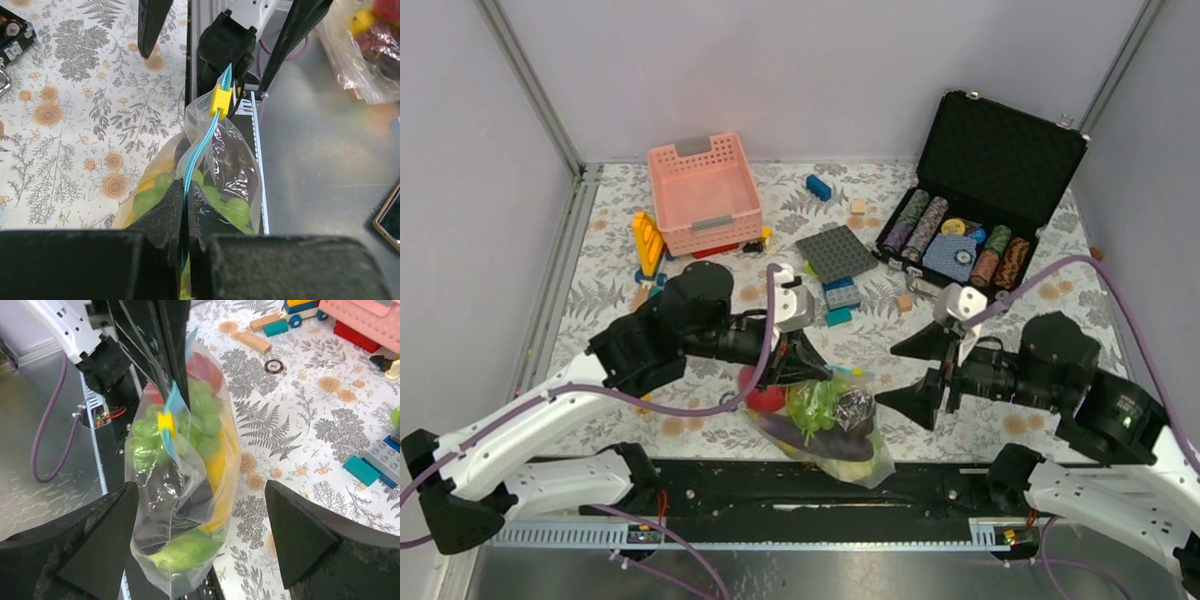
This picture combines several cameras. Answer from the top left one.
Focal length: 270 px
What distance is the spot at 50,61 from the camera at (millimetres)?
That's 487 millimetres.
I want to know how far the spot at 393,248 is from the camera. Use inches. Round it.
About 19 inches.
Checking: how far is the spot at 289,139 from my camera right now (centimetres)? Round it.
I'd estimate 52 centimetres.
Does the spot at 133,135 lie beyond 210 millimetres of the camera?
yep
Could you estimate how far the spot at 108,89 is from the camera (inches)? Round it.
Its depth is about 19 inches.
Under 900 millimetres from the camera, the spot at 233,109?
yep
